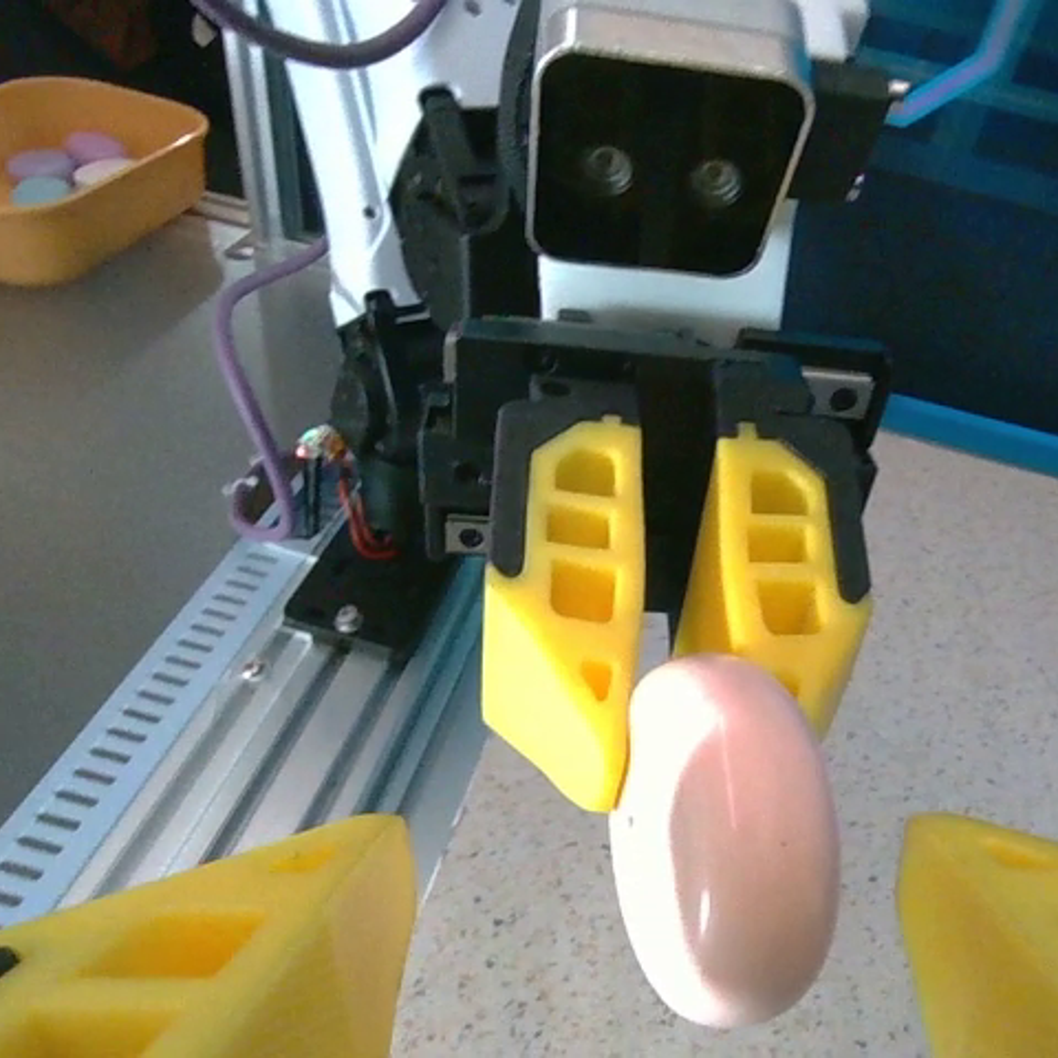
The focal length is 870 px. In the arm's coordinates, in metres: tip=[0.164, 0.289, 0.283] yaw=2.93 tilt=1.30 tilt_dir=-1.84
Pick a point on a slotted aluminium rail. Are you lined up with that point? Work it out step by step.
Slotted aluminium rail: at (201, 706)
Spot straight below the gripper: below the image
Gap right in the image: about -0.159 m
Gap up in the image: about 0.201 m
Image right, in the arm's axes = (cos(yaw), sin(yaw)) = (cos(2.93), sin(2.93)) = (-0.978, 0.210)
Image up, in the arm's axes = (-sin(yaw), cos(yaw)) = (-0.210, -0.978)
Move = gap right * image right + gap up * image up = -0.159 * (-0.978, 0.210) + 0.201 * (-0.210, -0.978) = (0.113, -0.230) m
Target = tip + move = (0.164, 0.289) + (0.113, -0.230) = (0.277, 0.059) m
Length of the move = sqrt(0.113^2 + (-0.230)^2) = 0.256 m
Lined up (within 0.02 m)? 0.256 >= 0.02, so no
